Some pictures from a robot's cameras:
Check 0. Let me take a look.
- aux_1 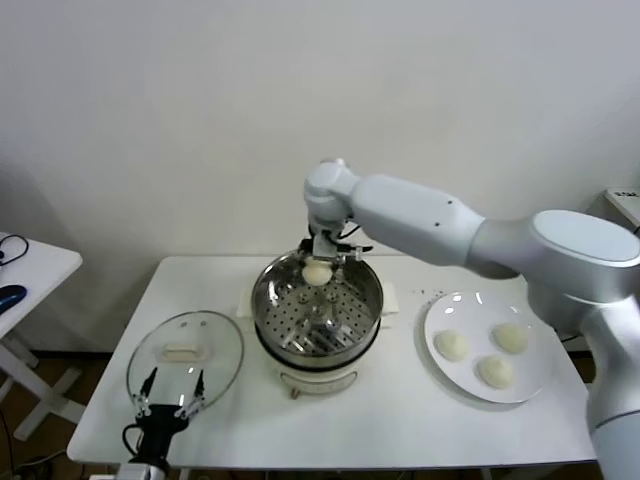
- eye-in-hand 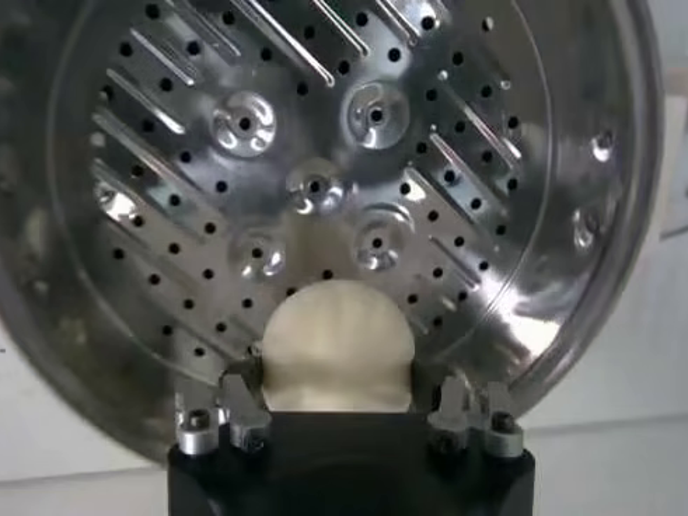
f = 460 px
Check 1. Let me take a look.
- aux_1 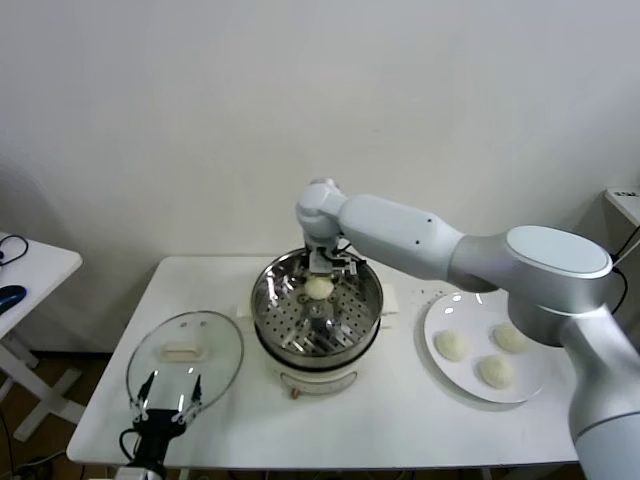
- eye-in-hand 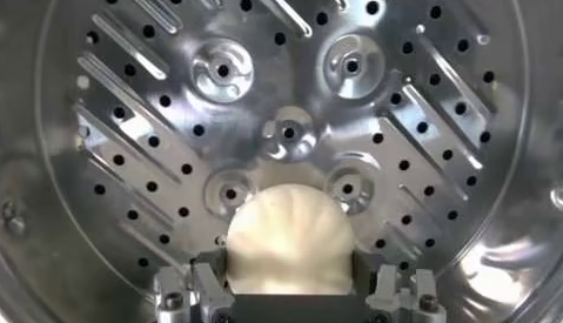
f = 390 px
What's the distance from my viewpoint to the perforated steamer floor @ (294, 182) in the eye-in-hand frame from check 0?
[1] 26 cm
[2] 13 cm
[1] 26 cm
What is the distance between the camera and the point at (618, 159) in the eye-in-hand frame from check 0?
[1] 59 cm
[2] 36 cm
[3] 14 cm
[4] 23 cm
[4] 23 cm
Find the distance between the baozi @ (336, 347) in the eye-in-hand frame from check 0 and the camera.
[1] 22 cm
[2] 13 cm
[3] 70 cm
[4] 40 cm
[1] 22 cm
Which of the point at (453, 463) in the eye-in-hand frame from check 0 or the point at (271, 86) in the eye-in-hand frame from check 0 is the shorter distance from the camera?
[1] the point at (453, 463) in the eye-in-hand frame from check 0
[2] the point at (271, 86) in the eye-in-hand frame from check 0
[1] the point at (453, 463) in the eye-in-hand frame from check 0
